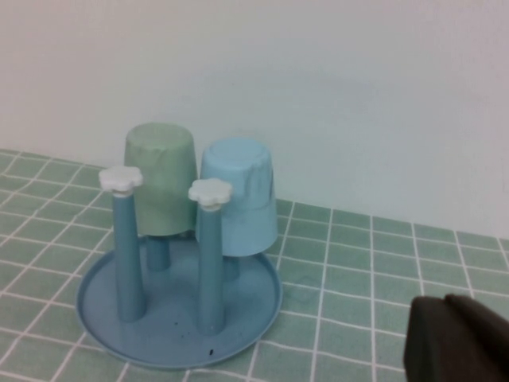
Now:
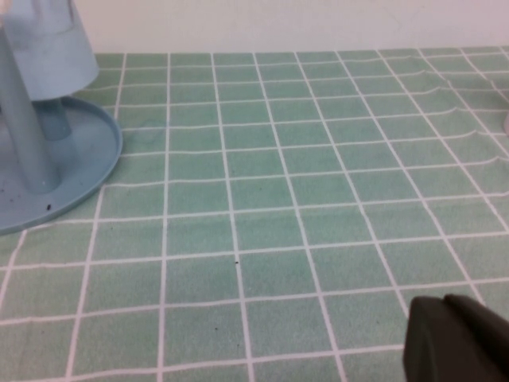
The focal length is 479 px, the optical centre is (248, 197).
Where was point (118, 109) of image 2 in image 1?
[281, 259]
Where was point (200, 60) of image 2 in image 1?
[360, 221]
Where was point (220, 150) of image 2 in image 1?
[370, 327]
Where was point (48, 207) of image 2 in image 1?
[211, 352]
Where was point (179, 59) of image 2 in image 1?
[341, 217]
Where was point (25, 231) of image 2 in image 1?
[188, 371]
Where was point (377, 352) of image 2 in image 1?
out of view
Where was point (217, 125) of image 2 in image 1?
[369, 298]
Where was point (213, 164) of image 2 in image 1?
[361, 343]
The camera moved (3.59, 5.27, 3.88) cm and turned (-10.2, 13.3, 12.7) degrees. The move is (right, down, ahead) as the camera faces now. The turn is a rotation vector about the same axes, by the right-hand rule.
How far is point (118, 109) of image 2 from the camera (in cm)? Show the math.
Same point in image 1: (281, 259)
Lens distortion: small
Corrected for the turn = (281, 259) rotated by (10.2, -13.3, -12.7) degrees = (173, 177)
Shift in y = 177 - 109 = 68 px
Pixels from centre = 177 - 197 = -20 px
Depth = (focal length * move down - pixels from centre * move ahead) / shift = (479 * 5.27 - (-20) * 3.88) / 68 = (2524.33 - (-77.6)) / 68 = 2601.93 / 68 = 38.3 cm
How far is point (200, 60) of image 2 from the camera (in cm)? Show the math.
Same point in image 1: (360, 221)
Lens distortion: small
Corrected for the turn = (360, 221) rotated by (10.2, -13.3, -12.7) degrees = (241, 123)
Shift in y = 123 - 60 = 63 px
Pixels from centre = 123 - 197 = -74 px
Depth = (focal length * move down - pixels from centre * move ahead) / shift = (479 * 5.27 - (-74) * 3.88) / 63 = (2524.33 - (-287.12)) / 63 = 2811.45 / 63 = 44.6 cm
